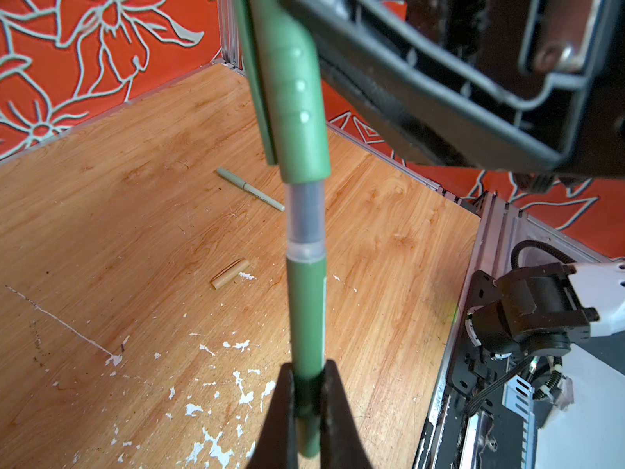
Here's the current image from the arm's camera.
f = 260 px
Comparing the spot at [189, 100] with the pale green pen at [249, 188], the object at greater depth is the spot at [189, 100].
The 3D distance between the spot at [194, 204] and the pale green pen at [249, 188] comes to 0.10 metres.
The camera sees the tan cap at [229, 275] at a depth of 0.38 metres.
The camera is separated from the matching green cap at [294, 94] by 0.06 metres.
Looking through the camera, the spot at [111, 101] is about 0.52 metres away.
